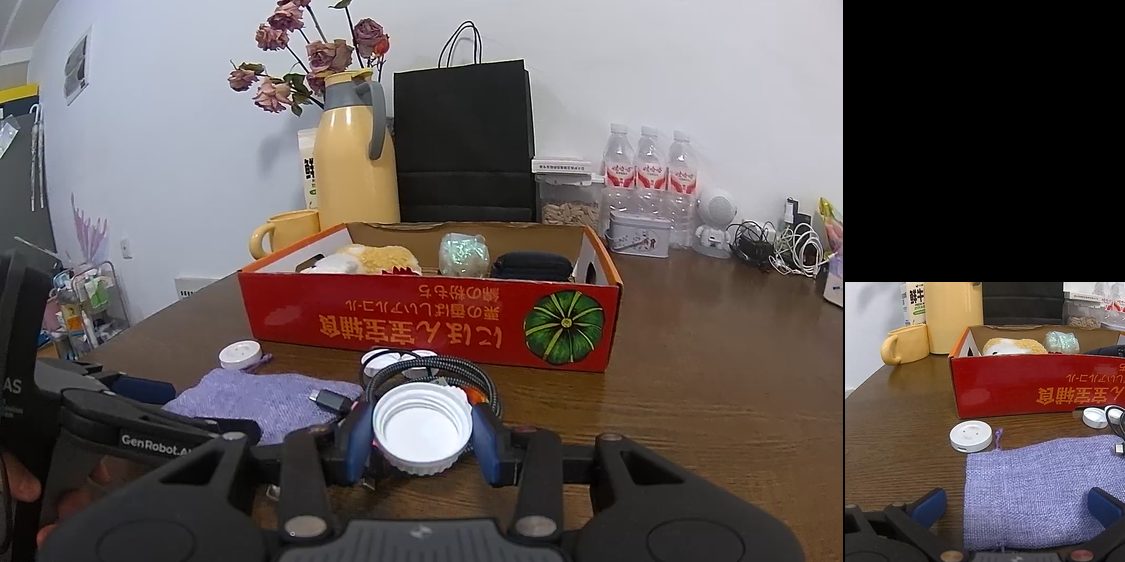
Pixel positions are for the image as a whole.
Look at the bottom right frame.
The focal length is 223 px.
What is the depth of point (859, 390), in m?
0.34
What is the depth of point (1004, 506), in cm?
14.4
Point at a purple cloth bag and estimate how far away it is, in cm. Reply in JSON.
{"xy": [1043, 491], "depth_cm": 15.3}
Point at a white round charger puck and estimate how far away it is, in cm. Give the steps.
Pixel: (970, 436)
Edges: (949, 439), (992, 434)
Size in pixels = √((992 − 949)² + (439 − 434)²) = 43 px
Real size ≈ 4.0 cm
Distance = focal length × real size ÷ size in pixels = 223 × 4.0 ÷ 43 = 20.7 cm
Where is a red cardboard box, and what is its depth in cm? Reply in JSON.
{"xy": [1048, 387], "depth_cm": 22.9}
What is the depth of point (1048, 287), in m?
0.51
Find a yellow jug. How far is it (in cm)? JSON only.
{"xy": [953, 298], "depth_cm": 39.7}
